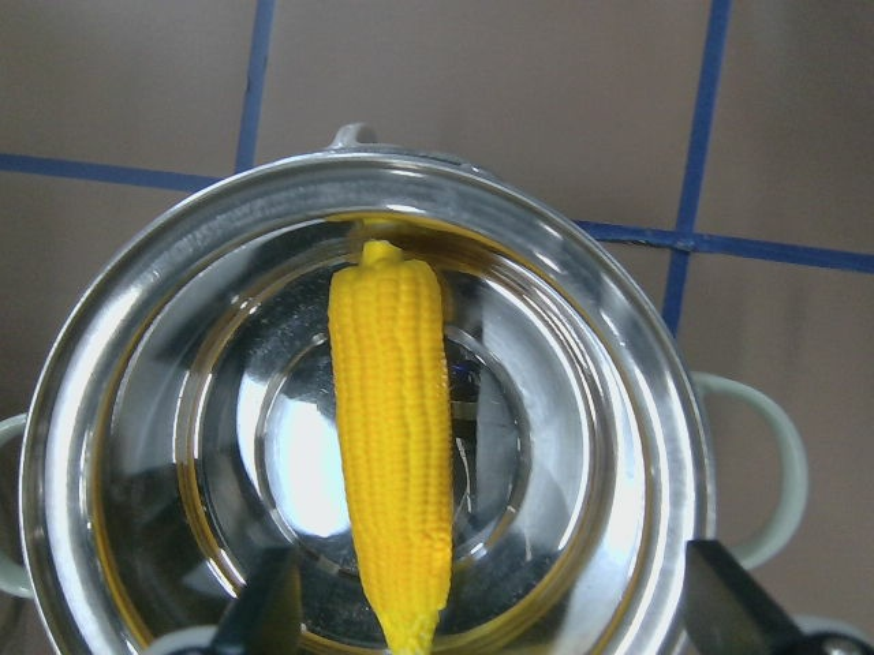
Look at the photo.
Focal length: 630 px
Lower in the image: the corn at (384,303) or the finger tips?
The finger tips.

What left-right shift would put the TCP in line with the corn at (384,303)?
1.4 inches to the left.

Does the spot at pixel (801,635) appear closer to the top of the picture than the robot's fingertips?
Nope.

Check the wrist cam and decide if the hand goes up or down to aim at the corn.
Up.

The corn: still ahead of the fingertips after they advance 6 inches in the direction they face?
Nope.

